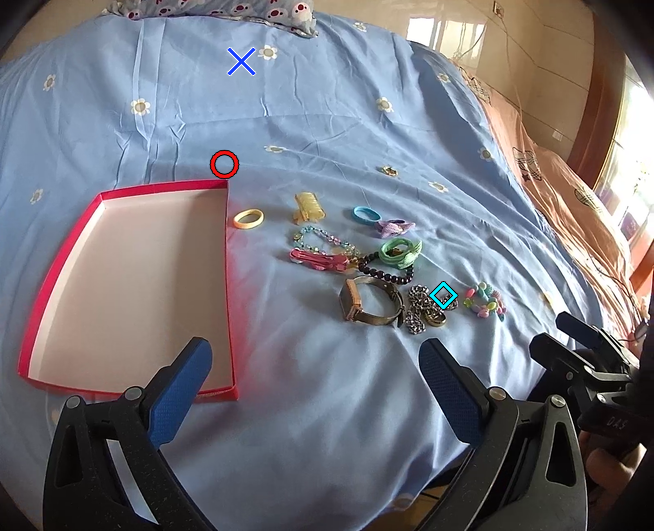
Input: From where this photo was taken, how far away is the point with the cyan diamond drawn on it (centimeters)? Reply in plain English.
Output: The depth of the point with the cyan diamond drawn on it is 24.6 cm.
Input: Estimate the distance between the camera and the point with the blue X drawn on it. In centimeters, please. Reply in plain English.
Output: From the look of it, the point with the blue X drawn on it is 42.2 cm from the camera.
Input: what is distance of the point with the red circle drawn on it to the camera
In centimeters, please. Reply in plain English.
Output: The camera sees the point with the red circle drawn on it at a depth of 38.1 cm.
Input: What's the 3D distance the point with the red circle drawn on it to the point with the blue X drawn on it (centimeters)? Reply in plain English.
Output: The point with the red circle drawn on it and the point with the blue X drawn on it are 31.0 cm apart.
